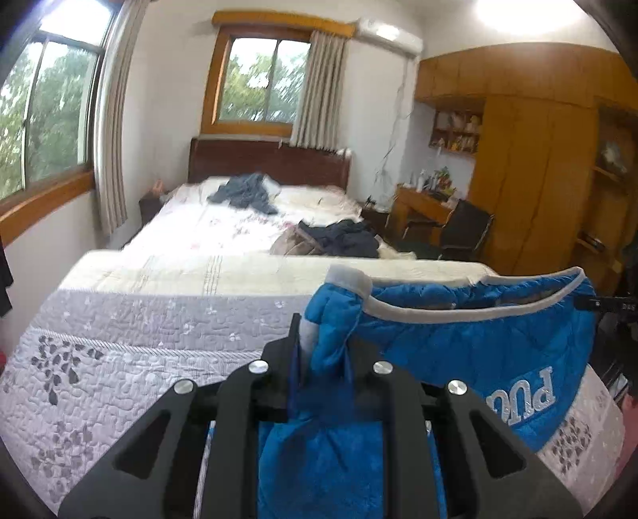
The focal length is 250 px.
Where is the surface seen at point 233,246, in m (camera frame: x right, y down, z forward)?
(-0.514, -0.096, 1.369)

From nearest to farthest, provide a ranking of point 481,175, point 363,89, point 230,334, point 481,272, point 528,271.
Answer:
1. point 230,334
2. point 481,272
3. point 528,271
4. point 481,175
5. point 363,89

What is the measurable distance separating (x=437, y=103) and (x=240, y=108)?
7.634ft

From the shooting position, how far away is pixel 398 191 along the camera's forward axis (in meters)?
2.916

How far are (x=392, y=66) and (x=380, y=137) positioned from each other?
101.0cm

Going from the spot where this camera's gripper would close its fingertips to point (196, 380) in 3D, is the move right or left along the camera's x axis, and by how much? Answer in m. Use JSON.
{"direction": "left", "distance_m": 0.179}

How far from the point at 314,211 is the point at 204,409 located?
2.091 meters

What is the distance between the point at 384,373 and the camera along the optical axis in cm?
7.2

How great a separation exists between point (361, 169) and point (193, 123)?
80.22 inches

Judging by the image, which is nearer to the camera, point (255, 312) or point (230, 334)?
point (230, 334)

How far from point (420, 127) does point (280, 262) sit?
3.047m

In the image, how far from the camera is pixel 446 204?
2.191 metres

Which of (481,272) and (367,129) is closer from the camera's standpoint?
(481,272)

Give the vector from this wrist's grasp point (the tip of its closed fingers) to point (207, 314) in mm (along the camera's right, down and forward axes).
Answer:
(-212, 61, 286)

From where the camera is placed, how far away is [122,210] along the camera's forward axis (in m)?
1.442

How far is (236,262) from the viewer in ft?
1.958

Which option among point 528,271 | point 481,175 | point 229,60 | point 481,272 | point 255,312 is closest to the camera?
point 255,312

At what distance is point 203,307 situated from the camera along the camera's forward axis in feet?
1.409

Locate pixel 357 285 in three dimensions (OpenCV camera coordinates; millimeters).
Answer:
(15, 10, 105)

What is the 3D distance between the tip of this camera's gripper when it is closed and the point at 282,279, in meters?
0.440

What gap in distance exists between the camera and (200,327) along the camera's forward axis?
38.2 centimetres

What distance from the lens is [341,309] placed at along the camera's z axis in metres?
0.098

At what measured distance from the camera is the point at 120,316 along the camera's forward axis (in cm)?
34.2

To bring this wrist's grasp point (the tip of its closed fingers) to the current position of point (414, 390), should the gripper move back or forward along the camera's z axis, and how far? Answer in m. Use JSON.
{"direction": "back", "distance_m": 0.069}

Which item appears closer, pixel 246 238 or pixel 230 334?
pixel 230 334

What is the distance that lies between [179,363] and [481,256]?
6.882 feet

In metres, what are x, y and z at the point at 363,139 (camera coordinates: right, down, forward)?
(0.506, -1.466, 2.634)
